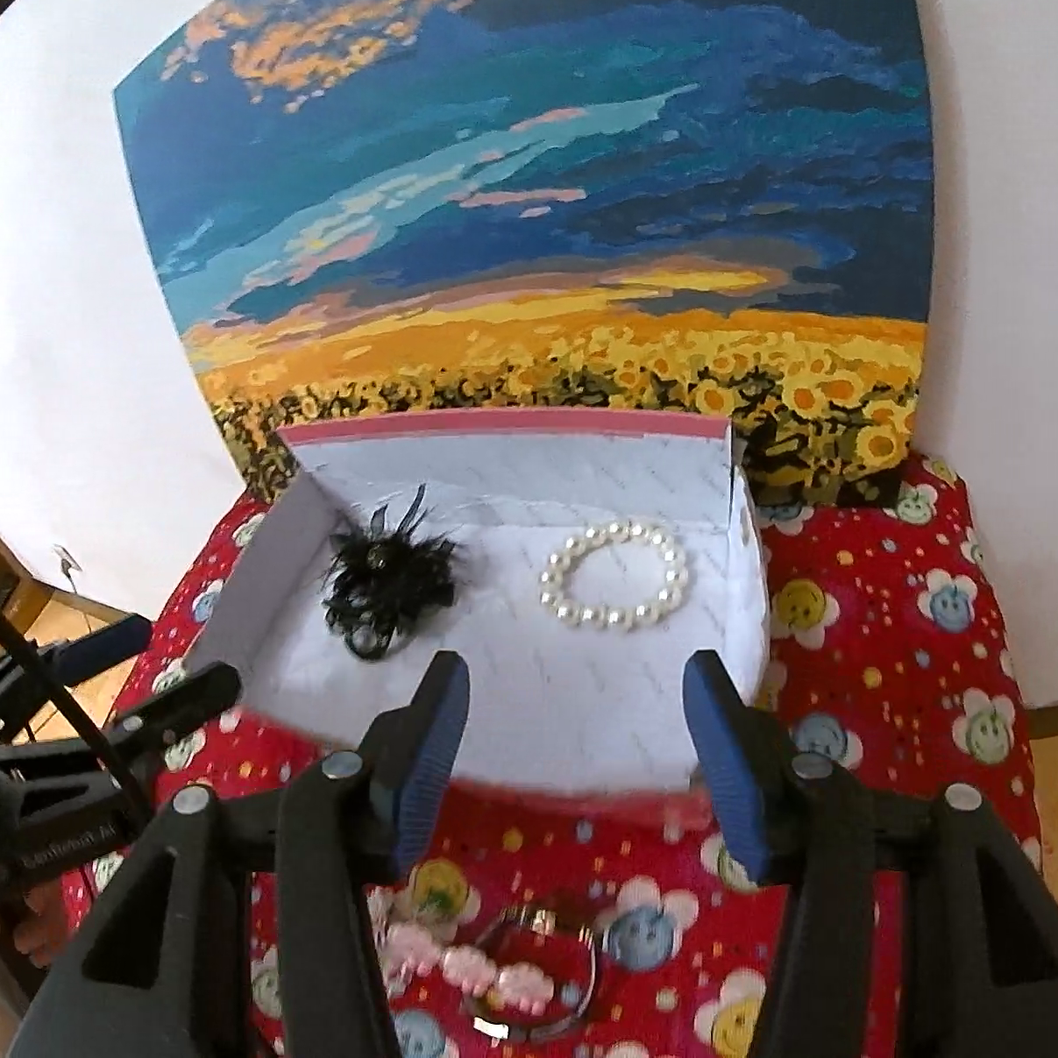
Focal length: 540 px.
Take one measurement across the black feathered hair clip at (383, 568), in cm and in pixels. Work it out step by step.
Physical size ≈ 6.7 cm
Opposite edges: (360, 526), (417, 631)
Size in the image = √((417 - 360)² + (631 - 526)²) = 119 px
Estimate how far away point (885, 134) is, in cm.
16.0
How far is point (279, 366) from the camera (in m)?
0.315
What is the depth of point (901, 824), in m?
0.063
